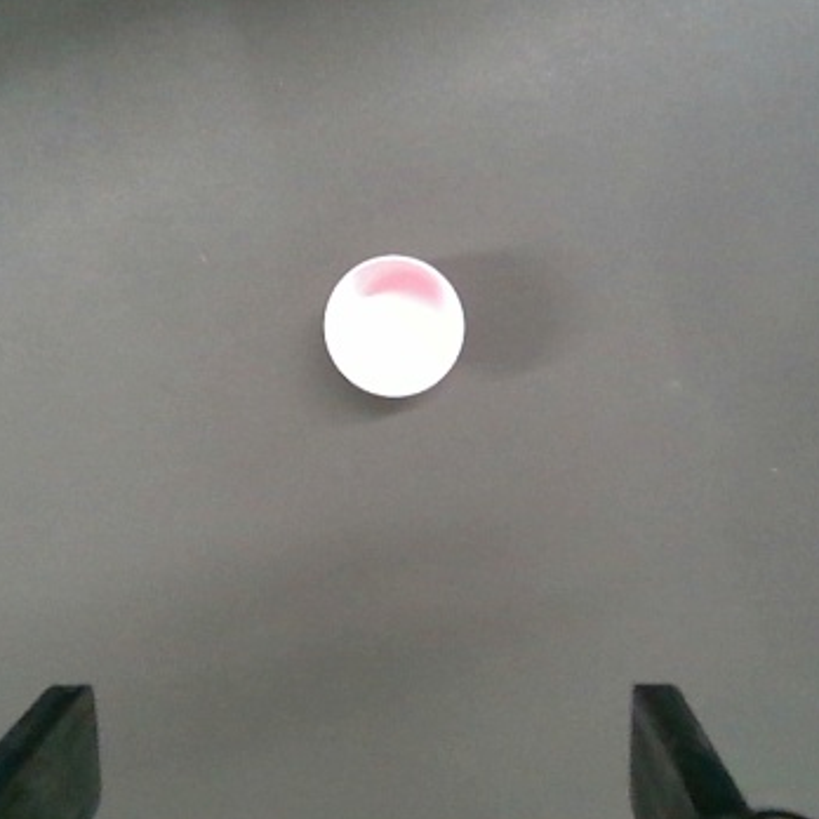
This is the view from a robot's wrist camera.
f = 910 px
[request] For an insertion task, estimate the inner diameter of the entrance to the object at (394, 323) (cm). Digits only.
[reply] 7.3
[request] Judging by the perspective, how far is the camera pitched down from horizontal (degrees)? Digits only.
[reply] 78
